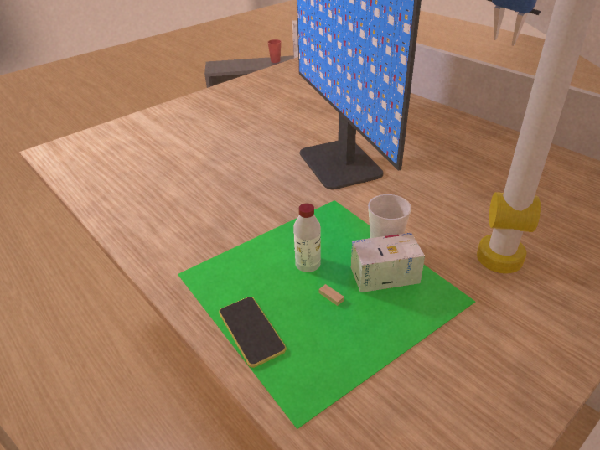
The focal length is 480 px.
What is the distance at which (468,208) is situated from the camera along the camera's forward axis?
1160 millimetres

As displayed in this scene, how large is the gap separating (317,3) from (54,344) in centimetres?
166.6

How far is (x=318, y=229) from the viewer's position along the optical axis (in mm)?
947

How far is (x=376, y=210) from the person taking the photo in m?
1.03

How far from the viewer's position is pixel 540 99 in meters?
0.78

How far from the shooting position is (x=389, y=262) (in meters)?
0.91

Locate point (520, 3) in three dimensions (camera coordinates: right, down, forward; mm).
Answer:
(492, -493, 1077)

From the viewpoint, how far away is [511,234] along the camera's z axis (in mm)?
940

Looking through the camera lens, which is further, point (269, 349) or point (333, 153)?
point (333, 153)

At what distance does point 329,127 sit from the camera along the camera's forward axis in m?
1.50

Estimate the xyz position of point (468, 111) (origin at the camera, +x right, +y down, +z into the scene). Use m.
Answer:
(0.541, -0.365, 1.547)

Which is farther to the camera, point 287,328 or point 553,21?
point 287,328

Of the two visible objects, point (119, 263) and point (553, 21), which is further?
point (119, 263)

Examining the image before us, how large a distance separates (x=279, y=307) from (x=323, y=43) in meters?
0.70

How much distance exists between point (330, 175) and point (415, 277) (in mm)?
422

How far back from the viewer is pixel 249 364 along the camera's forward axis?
822 millimetres

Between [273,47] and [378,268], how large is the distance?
6.544 feet
